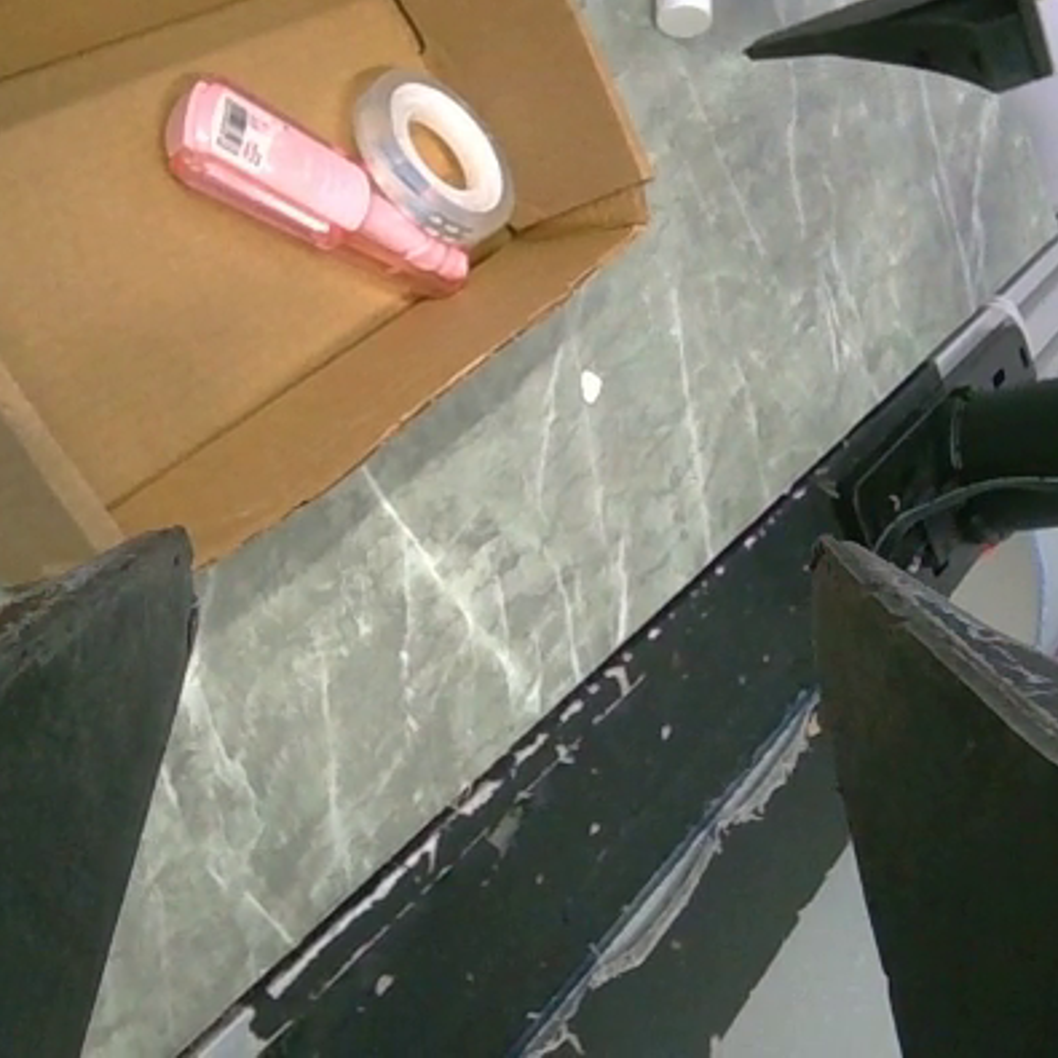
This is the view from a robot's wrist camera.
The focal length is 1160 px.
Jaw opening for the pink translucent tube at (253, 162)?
23 mm
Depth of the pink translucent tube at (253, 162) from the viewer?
264 mm
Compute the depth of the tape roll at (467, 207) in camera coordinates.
302 mm
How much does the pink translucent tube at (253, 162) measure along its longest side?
84 mm
